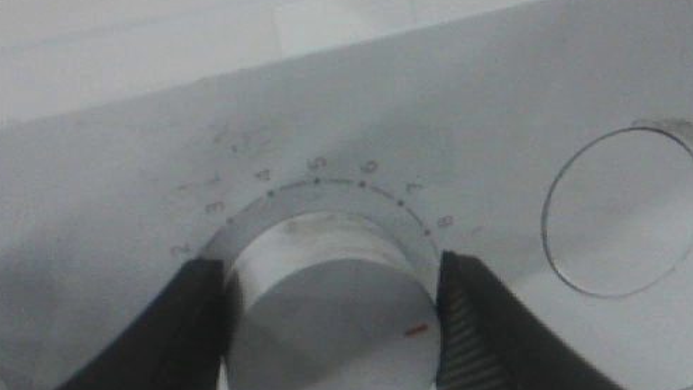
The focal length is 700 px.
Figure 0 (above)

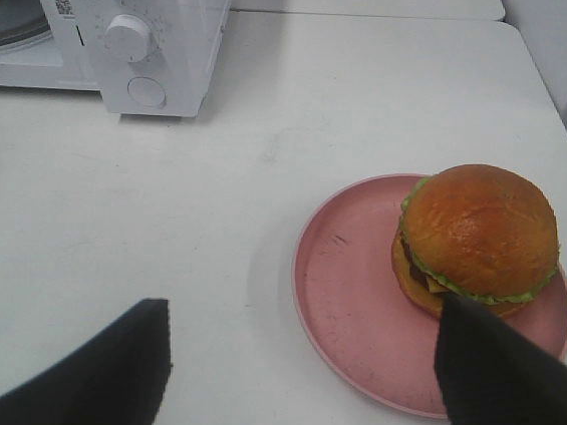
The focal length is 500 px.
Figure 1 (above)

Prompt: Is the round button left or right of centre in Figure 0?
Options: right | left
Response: right

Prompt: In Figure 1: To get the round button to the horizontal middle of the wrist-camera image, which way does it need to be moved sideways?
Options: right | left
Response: right

